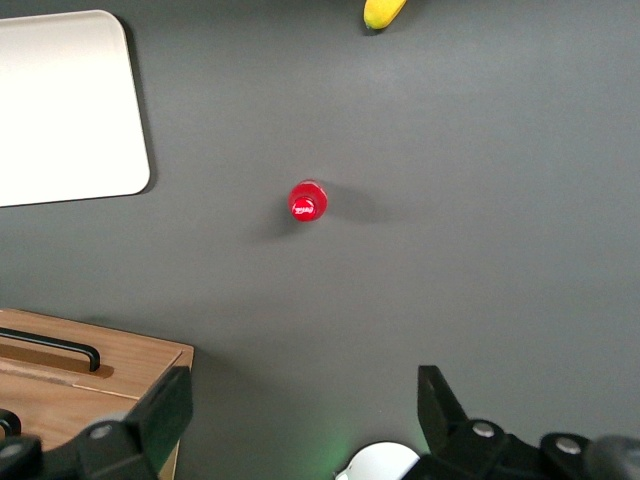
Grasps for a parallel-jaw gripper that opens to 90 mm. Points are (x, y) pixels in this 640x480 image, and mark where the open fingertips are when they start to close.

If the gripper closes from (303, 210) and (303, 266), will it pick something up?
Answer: No

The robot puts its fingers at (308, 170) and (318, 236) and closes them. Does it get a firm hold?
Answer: Yes

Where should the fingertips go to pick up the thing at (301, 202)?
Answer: [[282, 195], [331, 209]]

